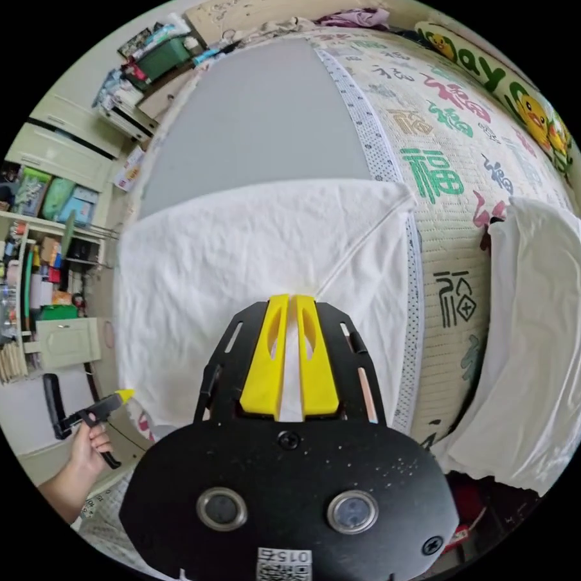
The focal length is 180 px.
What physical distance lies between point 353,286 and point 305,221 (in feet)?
0.32

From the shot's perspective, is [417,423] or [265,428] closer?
[265,428]

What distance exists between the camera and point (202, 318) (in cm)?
24.0

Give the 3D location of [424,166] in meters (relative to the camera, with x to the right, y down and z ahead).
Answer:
(0.223, -0.214, 0.214)

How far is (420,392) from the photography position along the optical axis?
20.4 cm

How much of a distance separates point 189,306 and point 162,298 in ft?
0.21

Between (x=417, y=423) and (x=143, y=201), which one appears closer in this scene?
(x=417, y=423)

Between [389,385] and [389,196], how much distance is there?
241 millimetres

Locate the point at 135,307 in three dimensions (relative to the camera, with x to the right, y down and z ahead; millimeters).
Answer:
(-299, 27, 273)

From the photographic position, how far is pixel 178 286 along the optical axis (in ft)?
0.83

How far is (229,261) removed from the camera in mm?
242

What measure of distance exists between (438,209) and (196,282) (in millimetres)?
385

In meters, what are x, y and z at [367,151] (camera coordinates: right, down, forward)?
(0.124, -0.228, 0.232)

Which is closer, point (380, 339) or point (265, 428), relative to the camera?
point (265, 428)

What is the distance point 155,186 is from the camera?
1.012ft

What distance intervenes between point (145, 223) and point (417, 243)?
18.66 inches

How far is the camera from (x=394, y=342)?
199 mm

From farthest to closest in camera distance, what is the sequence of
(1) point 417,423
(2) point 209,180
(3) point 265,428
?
(2) point 209,180
(1) point 417,423
(3) point 265,428

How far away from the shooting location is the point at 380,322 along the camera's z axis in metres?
0.20

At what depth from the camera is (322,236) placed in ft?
0.70

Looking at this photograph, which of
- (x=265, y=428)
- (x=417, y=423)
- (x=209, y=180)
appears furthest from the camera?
(x=209, y=180)

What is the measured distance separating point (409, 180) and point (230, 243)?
0.29 meters

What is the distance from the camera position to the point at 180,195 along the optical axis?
28.6 centimetres
